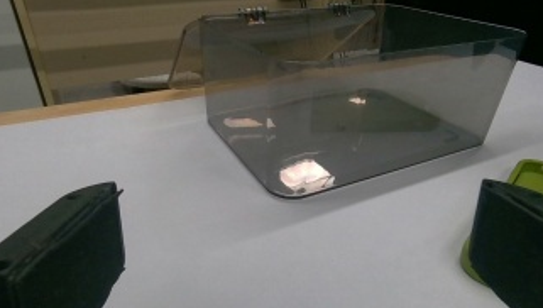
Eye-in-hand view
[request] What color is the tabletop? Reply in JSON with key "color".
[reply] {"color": "white"}
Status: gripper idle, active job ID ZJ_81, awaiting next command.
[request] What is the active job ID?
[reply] It's ZJ_81
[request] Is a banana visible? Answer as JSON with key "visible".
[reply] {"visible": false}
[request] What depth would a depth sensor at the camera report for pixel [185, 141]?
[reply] 33.2 centimeters.
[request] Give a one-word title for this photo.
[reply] Transparency
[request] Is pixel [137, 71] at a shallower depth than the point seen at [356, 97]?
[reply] No.
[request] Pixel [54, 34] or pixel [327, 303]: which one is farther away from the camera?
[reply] Pixel [54, 34].
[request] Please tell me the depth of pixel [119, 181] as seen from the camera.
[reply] 27.2 centimeters.
